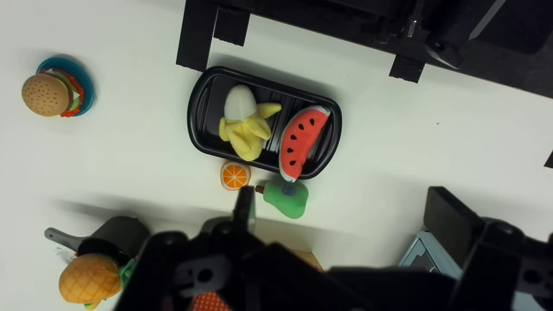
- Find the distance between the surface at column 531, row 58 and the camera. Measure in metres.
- 0.494 m.
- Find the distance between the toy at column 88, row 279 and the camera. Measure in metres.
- 0.527 m.
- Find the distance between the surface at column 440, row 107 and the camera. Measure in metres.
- 0.537 m.
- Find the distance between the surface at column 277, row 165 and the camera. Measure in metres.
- 0.564 m.
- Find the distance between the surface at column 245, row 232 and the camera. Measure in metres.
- 0.115 m.
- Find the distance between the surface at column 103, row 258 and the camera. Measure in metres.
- 0.556 m.
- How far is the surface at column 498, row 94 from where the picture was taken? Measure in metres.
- 0.526 m.
